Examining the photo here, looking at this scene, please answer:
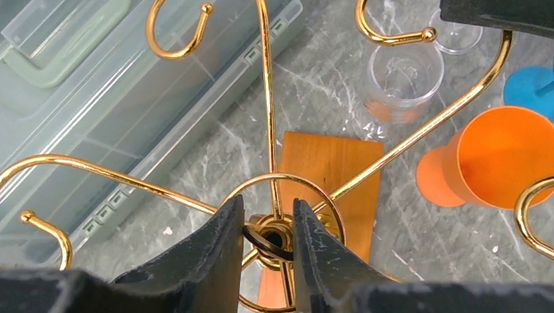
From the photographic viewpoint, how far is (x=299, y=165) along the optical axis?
467 mm

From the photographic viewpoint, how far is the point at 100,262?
50.2 centimetres

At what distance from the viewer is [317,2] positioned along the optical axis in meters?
0.52

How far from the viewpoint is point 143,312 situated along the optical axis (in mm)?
45

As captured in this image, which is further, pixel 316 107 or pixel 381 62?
pixel 316 107

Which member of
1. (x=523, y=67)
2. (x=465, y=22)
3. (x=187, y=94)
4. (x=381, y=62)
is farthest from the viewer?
(x=523, y=67)

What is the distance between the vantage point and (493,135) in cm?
34.9

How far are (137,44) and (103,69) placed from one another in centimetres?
3.4

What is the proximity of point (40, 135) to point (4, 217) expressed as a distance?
0.245 ft

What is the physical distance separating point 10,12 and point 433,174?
45.3cm

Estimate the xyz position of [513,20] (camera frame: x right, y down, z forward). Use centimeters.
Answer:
(8.3, -4.7, 13.2)

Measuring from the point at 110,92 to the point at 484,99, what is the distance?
1.380 feet

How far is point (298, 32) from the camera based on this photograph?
48.9 centimetres

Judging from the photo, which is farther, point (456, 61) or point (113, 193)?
point (456, 61)

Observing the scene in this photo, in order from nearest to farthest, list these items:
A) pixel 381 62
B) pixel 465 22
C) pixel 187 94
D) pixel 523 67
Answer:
1. pixel 465 22
2. pixel 381 62
3. pixel 187 94
4. pixel 523 67

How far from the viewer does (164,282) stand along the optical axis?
0.233ft

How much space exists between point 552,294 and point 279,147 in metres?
0.46

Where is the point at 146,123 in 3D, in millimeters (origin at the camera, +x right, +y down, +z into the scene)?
(-123, -31, 367)

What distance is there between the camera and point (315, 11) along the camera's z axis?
0.52 meters

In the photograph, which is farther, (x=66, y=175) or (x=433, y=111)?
(x=433, y=111)

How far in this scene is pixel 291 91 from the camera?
19.75 inches

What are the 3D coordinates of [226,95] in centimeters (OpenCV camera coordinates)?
(-5.7, -6.8, 43.8)

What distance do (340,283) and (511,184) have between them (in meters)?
0.33
